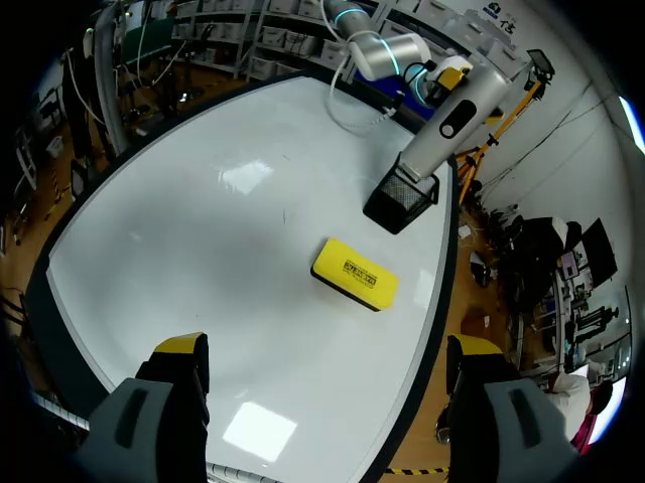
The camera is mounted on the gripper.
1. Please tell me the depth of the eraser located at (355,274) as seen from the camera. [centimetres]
Somewhere near 26.7 centimetres.
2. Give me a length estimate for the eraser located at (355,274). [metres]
0.119 metres, roughly.
